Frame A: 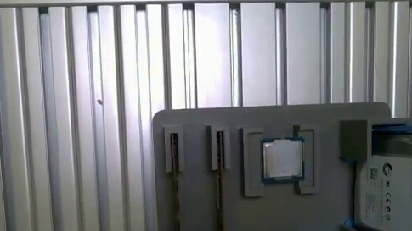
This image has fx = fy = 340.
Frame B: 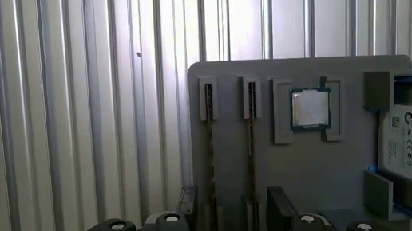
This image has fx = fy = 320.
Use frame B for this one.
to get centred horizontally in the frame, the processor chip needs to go left.
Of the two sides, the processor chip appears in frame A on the right.
